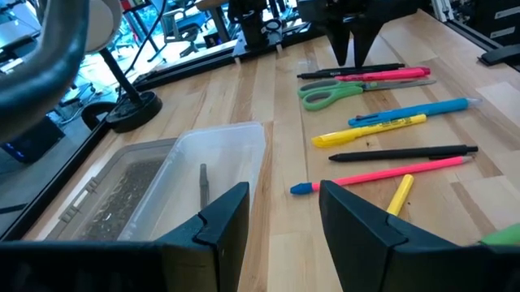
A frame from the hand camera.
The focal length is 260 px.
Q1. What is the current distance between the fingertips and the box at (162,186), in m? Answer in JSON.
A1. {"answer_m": 0.270}

